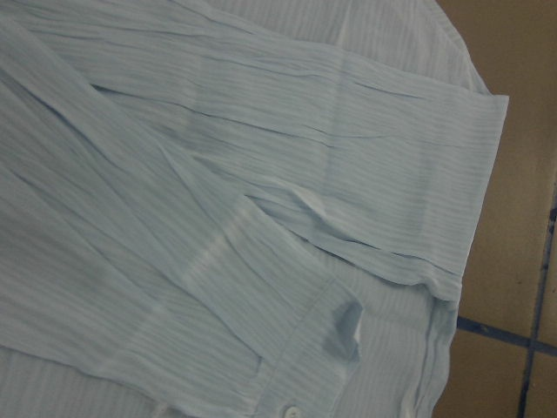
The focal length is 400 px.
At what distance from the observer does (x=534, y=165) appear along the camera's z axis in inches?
15.47

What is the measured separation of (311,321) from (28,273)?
0.16 metres

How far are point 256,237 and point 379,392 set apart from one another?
15.0 cm

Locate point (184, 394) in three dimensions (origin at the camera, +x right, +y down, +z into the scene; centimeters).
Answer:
(-5.3, 10.3, 22.6)

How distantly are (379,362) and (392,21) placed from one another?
25.6cm

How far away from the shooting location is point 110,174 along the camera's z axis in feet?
0.69

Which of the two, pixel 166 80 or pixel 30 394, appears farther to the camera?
pixel 166 80

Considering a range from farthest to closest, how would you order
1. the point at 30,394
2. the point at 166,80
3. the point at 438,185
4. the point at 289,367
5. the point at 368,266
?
the point at 438,185
the point at 368,266
the point at 289,367
the point at 166,80
the point at 30,394

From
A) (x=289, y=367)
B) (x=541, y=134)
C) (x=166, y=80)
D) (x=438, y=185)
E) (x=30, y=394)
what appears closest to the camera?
(x=30, y=394)

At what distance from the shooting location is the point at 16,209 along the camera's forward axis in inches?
7.49

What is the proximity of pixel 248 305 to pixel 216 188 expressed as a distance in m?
0.07

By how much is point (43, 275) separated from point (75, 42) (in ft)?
0.39

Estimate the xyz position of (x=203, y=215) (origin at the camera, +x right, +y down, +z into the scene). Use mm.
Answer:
(-44, 2, 233)

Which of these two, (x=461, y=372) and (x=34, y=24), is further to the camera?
(x=461, y=372)

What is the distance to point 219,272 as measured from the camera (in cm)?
23.6

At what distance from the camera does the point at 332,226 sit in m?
0.27

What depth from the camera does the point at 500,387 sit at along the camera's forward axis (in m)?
0.36

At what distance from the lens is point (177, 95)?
0.757ft

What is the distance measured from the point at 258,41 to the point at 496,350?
1.066 feet

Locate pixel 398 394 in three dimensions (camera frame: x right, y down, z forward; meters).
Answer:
(0.088, 0.135, 0.299)

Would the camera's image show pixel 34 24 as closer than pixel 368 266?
Yes

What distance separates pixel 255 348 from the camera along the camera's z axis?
0.25 meters

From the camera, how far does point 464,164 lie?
0.33m
